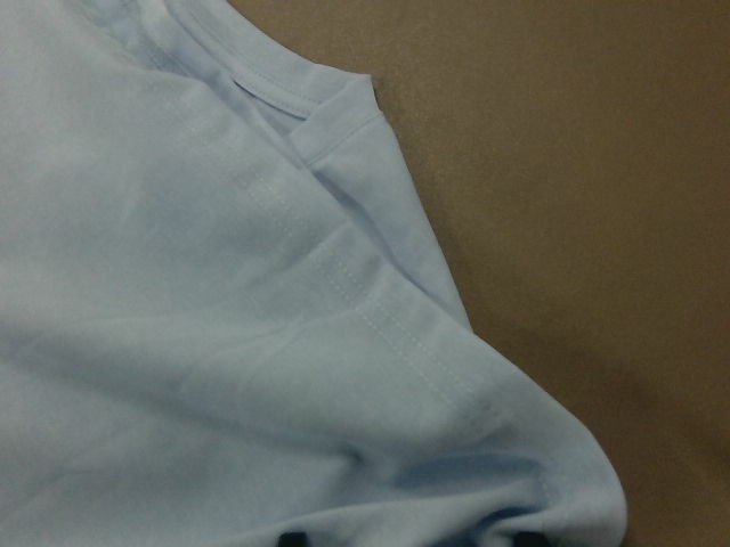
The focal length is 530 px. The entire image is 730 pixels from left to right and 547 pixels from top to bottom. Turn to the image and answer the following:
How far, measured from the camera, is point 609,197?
17.6 cm

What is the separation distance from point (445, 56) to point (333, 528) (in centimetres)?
17.5

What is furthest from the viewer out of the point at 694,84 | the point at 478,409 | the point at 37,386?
the point at 37,386

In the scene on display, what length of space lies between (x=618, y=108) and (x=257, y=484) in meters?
0.179

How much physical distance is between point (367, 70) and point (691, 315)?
14.6 centimetres

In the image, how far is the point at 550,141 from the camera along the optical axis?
0.186 meters

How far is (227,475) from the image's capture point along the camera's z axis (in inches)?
6.98

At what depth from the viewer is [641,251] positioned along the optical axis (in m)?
0.169

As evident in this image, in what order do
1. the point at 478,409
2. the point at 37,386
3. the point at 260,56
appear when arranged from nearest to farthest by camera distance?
the point at 478,409 < the point at 37,386 < the point at 260,56

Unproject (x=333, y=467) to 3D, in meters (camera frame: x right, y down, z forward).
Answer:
(-0.011, 0.064, 0.171)

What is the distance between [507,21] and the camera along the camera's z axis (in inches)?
8.05

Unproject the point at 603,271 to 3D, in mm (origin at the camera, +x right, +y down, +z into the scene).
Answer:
(76, 0, 169)

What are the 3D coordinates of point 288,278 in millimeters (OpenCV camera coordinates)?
(-29, 2, 192)

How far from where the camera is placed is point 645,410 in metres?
0.156

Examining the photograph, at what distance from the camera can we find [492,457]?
0.160 meters

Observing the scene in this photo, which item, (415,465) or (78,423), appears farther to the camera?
(78,423)

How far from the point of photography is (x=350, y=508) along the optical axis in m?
0.166

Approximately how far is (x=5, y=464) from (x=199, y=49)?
18.4 centimetres

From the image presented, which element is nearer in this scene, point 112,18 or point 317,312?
point 317,312

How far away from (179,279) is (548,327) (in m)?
0.134

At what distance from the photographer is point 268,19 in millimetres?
233

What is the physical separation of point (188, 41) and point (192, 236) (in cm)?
9.5

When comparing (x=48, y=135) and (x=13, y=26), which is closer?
(x=48, y=135)
